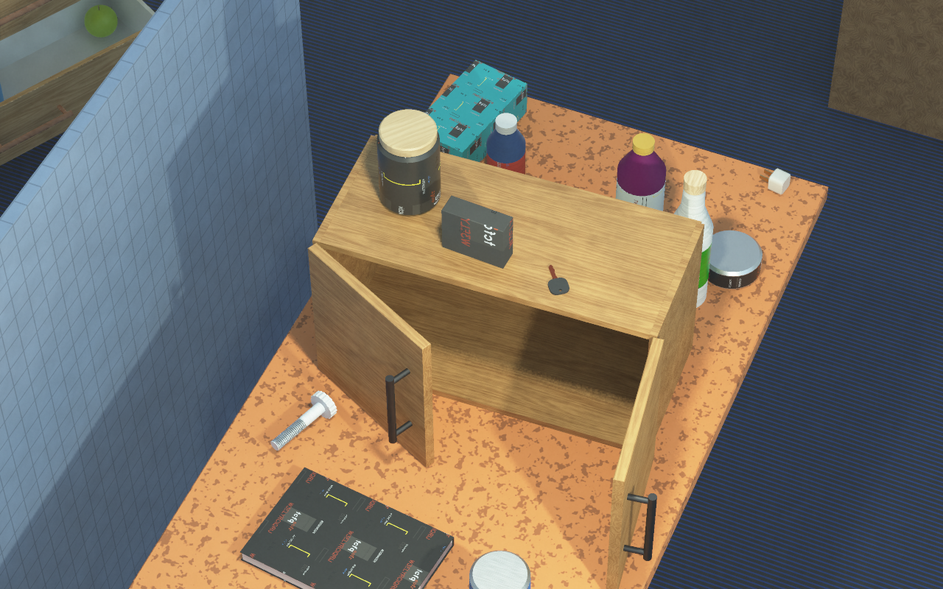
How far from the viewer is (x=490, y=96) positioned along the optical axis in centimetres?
349.5

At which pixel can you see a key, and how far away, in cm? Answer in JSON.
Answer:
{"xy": [557, 283], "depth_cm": 301.2}

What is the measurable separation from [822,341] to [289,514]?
5.454ft

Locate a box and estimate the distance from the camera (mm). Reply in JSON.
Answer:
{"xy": [477, 232], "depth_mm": 3003}

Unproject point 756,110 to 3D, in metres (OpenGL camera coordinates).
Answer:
(0.574, 0.369, -4.856)

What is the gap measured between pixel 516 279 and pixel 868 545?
138.4cm

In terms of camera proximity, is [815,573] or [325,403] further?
[815,573]

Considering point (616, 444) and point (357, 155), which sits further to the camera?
point (357, 155)

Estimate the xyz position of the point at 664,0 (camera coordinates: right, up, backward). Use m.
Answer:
(0.406, 0.617, -5.069)

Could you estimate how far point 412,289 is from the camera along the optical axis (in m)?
3.322

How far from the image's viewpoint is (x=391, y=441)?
308.5 centimetres

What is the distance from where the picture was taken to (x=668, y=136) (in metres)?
4.810

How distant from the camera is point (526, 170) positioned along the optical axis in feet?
11.421

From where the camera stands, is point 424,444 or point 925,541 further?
point 925,541

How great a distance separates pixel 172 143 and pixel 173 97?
74mm

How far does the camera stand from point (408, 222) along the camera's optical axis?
3.085m

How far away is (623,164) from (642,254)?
278 mm

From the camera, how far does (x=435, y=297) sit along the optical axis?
331.3cm

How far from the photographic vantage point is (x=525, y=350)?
10.664ft
